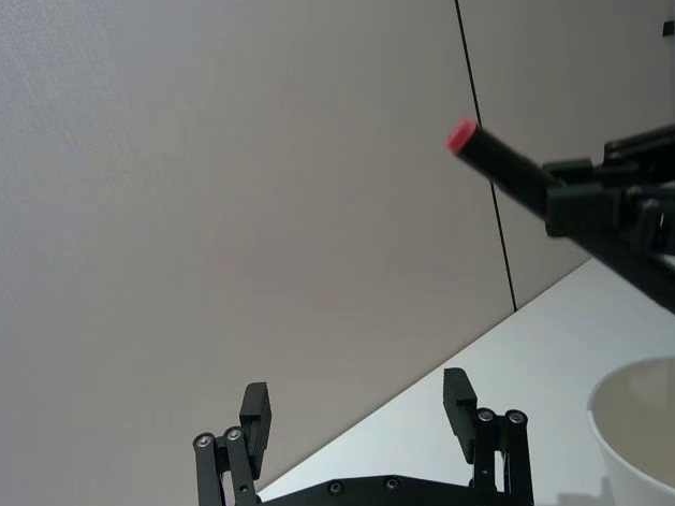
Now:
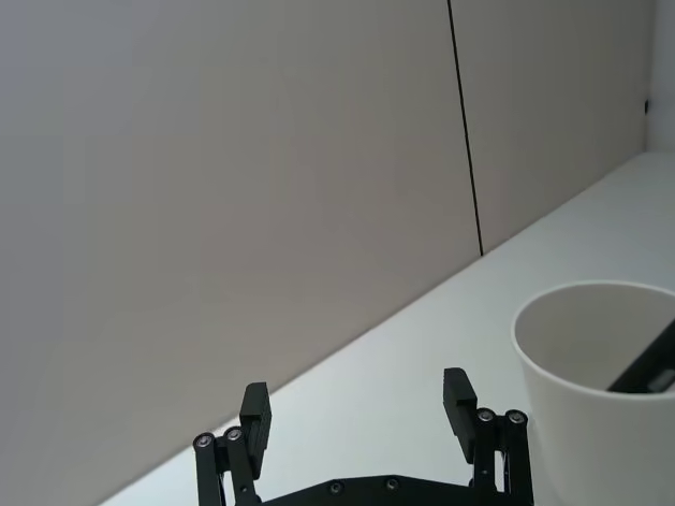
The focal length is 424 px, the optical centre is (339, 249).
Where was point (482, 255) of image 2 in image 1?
[515, 309]
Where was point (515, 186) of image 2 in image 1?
[546, 239]
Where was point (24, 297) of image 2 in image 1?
[71, 366]
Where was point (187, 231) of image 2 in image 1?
[224, 298]
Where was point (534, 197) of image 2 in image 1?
[566, 249]
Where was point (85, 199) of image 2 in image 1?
[131, 271]
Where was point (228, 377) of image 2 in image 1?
hidden
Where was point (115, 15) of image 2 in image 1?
[163, 105]
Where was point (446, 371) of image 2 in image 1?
on the gripper
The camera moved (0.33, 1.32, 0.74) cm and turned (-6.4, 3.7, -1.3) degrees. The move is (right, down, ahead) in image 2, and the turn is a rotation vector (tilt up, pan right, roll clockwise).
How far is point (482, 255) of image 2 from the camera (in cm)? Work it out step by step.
In image 1: (515, 309)
Lens distortion: small
With the camera's turn undone = (515, 309) rotated by (6.4, -3.7, 1.3) degrees = (481, 264)
Shift in y = 264 − 255 = 9 px, too small to triangulate
Estimated depth ≈ 53.3 cm
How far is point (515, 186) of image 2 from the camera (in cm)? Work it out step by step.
In image 1: (546, 239)
Lens distortion: small
With the camera's turn undone = (546, 239) rotated by (6.4, -3.7, 1.3) degrees = (515, 197)
Shift in y = 197 − 186 = 11 px
Pixels from centre = 197 − 249 = -52 px
Depth = (focal length × move down − pixels from centre × move ahead) / shift = (424 × 1.32 − (-52) × 0.74) / 11 = (559.68 − (-38.48)) / 11 = 598.16 / 11 = 54.4 cm
